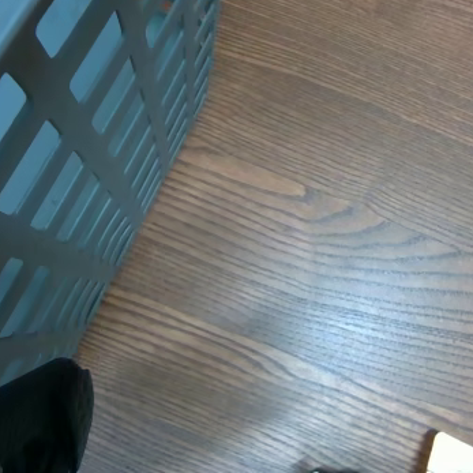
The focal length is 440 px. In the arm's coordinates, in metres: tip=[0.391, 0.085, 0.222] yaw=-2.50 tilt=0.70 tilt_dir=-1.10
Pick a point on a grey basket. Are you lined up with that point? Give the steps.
Grey basket: pixel (25, 269)
Where the gripper would land if it went straight down: (246, 349)
Offset right in the picture ≈ -0.082 m
Offset up in the picture ≈ 0.032 m
Picture right, in the arm's axes = (cos(yaw), sin(yaw)) = (cos(-2.50), sin(-2.50)) = (-0.801, -0.598)
Picture up, in the arm's axes = (-sin(yaw), cos(yaw)) = (0.598, -0.801)
Move = offset right × picture right + offset up × picture up = -0.082 × (-0.801, -0.598) + 0.032 × (0.598, -0.801) = (0.085, 0.023) m
Target = tip + move = (0.391, 0.085) + (0.085, 0.023) = (0.476, 0.108) m
Length of the move = √(0.085² + 0.023²) = 0.088 m
Lined up (within 0.02 m)? 0.088 ≥ 0.02, so no
